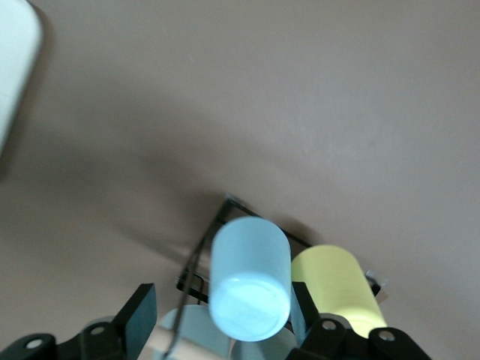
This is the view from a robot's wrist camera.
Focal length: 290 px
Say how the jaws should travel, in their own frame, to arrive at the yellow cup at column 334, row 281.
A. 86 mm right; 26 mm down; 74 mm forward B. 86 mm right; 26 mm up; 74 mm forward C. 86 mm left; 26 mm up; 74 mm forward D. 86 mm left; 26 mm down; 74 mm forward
A.
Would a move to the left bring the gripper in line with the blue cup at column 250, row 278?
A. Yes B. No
B.
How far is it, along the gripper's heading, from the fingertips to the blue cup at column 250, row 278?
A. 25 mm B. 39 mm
B.
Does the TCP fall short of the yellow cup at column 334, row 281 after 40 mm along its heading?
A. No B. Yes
B.
